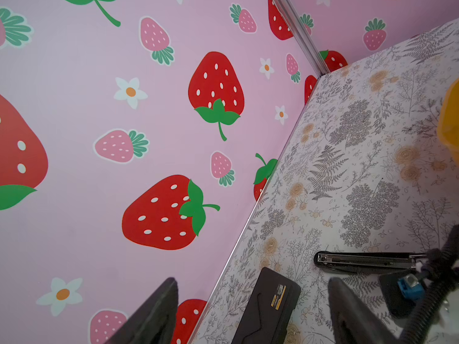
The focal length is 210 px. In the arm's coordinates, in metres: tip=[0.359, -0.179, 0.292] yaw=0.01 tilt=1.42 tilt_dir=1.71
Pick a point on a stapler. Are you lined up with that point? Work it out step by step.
Stapler: at (364, 259)
Going straight down, the gripper lands: below the image
Gap right in the image ≈ -0.009 m
Gap up in the image ≈ 0.120 m
Image right, in the arm's axes = (cos(yaw), sin(yaw)) = (cos(0.01), sin(0.01)) = (1.000, 0.010)
Image up, in the arm's axes = (-sin(yaw), cos(yaw)) = (-0.010, 1.000)
Move = gap right × image right + gap up × image up = -0.009 × (1.000, 0.010) + 0.120 × (-0.010, 1.000) = (-0.010, 0.120) m
Target = tip + move = (0.359, -0.179) + (-0.010, 0.120) = (0.349, -0.059) m
Distance to move = √((-0.010)² + 0.120²) = 0.120 m
Lined up (within 0.02 m)? 0.120 ≥ 0.02, so no
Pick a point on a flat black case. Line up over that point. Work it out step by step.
Flat black case: at (265, 308)
Going straight down, the gripper lands: below the image
Gap right in the image ≈ -0.201 m
Gap up in the image ≈ 0.107 m
Image right, in the arm's axes = (cos(yaw), sin(yaw)) = (cos(0.01), sin(0.01)) = (1.000, 0.010)
Image up, in the arm's axes = (-sin(yaw), cos(yaw)) = (-0.010, 1.000)
Move = gap right × image right + gap up × image up = -0.201 × (1.000, 0.010) + 0.107 × (-0.010, 1.000) = (-0.202, 0.105) m
Target = tip + move = (0.359, -0.179) + (-0.202, 0.105) = (0.157, -0.074) m
Distance to move = √((-0.202)² + 0.105²) = 0.228 m
Lined up before moving (within 0.02 m)? 0.228 ≥ 0.02, so no
